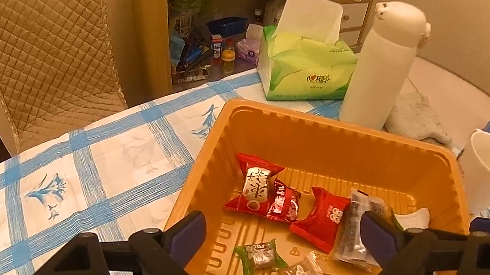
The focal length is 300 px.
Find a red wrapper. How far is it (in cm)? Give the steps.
Location: (319, 228)
Edge pixels: (309, 241), (328, 192)
Span in the image = sqrt((328 - 309)**2 + (241 - 192)**2) = 53 px
Actual span ~ 5.3 cm
Distance = focal length * actual span / span in the image = 300 * 5.3 / 53 = 30.0 cm
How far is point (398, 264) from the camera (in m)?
0.075
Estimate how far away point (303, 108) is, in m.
0.433
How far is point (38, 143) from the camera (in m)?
0.690
